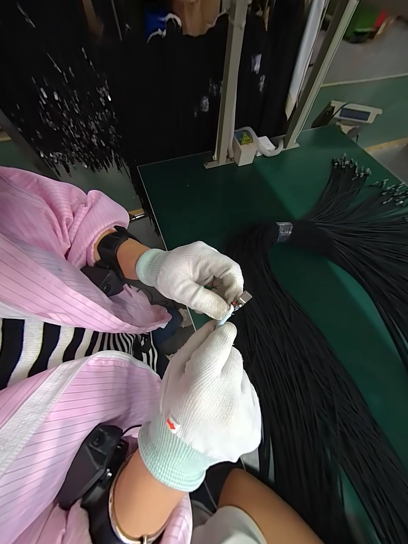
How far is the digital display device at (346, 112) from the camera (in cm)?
88.2
